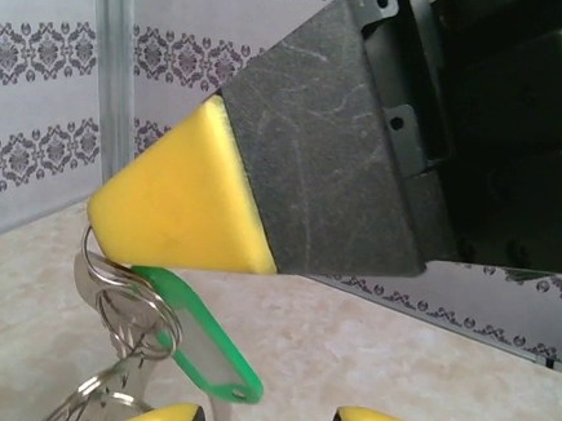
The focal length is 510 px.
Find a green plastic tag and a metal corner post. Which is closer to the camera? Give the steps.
Green plastic tag: at (209, 357), depth ≈ 12.0 cm
Metal corner post: at (114, 20), depth ≈ 70.6 cm
Compare the depths: 12.0 < 70.6
Answer: green plastic tag
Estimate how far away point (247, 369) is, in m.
0.12
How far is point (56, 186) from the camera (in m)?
0.73
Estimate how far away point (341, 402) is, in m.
0.44
